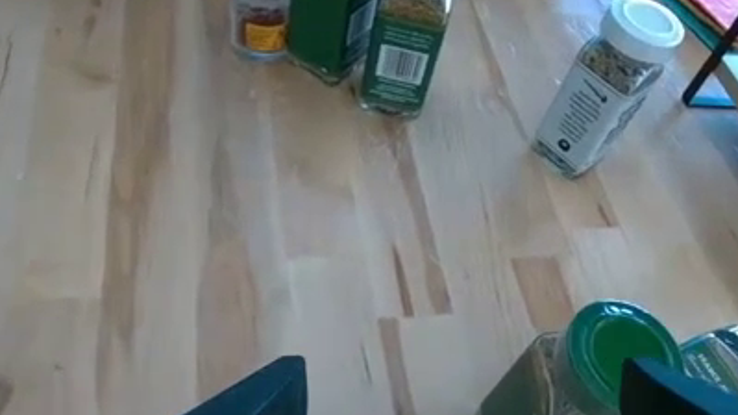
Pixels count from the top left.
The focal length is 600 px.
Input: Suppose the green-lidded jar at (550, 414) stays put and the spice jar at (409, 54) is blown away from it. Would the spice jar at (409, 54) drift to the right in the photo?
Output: no
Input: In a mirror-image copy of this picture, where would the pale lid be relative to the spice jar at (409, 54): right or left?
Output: left
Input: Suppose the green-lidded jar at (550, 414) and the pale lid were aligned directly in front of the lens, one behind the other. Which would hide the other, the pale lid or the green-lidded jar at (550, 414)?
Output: the green-lidded jar
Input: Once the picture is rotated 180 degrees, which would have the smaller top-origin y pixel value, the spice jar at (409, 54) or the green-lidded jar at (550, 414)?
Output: the green-lidded jar
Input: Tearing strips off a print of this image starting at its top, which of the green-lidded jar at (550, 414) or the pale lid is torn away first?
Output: the pale lid
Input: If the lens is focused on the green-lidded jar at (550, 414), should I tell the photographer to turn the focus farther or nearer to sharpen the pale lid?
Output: farther
